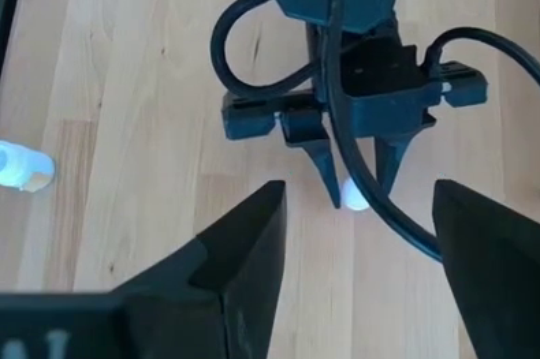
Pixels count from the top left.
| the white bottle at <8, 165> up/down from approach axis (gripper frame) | 8.7 cm down |
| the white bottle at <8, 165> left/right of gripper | left |
